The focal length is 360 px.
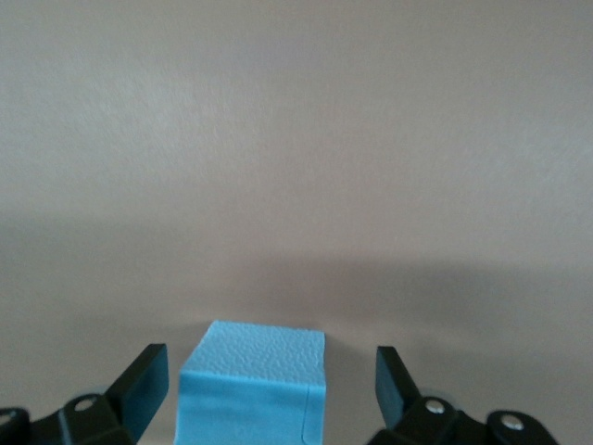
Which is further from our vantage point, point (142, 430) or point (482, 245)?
point (482, 245)

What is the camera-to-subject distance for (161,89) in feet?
0.609

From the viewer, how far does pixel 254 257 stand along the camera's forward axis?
0.623 ft

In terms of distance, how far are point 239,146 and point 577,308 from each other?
19.8 centimetres

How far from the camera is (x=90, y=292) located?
193 mm

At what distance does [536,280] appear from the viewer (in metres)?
0.188

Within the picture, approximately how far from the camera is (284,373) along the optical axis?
0.145m

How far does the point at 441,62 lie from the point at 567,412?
0.198 meters

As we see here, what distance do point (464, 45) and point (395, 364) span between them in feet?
0.522

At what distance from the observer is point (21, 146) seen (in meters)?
0.189

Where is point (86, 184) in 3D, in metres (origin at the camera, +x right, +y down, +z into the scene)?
(-0.113, -0.021, 0.189)

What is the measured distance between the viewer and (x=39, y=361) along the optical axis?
19.6 cm

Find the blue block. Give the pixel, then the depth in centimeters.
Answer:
(251, 383), 13.8 centimeters

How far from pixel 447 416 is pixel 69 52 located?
232 millimetres

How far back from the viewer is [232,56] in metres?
0.184

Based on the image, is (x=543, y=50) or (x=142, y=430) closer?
(x=142, y=430)

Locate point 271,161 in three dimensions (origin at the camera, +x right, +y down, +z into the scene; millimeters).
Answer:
(-14, -32, 187)
